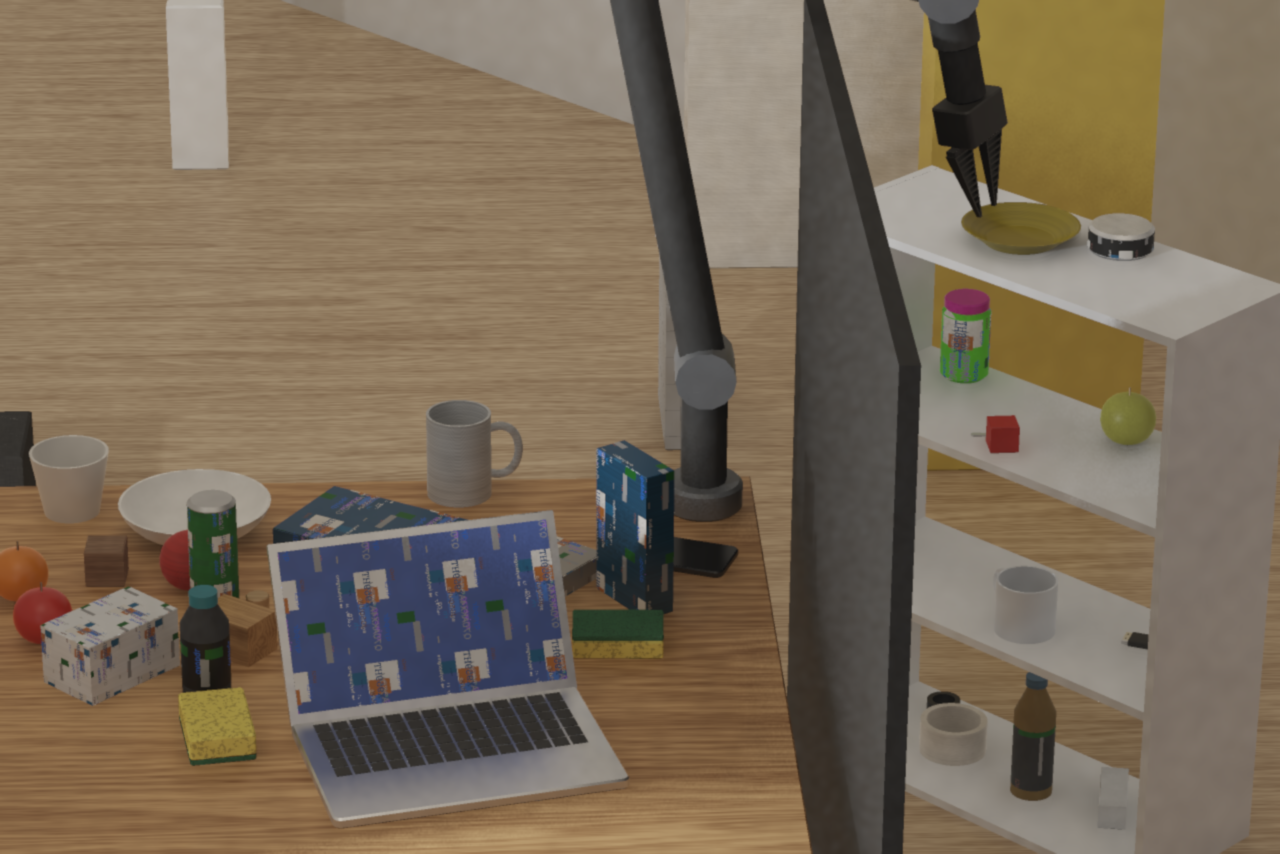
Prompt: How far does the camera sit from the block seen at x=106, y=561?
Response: 460 centimeters

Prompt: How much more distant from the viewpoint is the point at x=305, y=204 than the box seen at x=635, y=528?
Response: 316 centimeters

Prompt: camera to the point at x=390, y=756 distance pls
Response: 425 centimeters

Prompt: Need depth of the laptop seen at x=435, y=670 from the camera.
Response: 435 centimeters

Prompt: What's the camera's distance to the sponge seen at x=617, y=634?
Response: 446 centimeters

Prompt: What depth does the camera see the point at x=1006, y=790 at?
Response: 571 centimeters

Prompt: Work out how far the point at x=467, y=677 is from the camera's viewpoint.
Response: 436 centimeters

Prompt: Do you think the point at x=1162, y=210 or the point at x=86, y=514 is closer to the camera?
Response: the point at x=86, y=514

